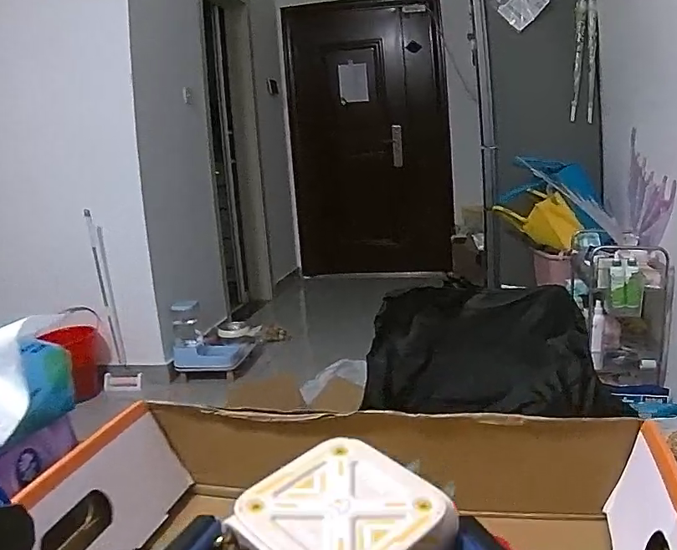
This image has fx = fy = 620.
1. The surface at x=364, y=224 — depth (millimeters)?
4771
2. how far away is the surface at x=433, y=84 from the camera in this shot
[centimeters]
445.8
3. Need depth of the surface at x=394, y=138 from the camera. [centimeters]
460.2
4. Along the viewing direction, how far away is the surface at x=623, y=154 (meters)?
2.298
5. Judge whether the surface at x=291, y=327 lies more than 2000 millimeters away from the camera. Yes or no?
yes
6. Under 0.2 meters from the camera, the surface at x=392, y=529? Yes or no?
yes
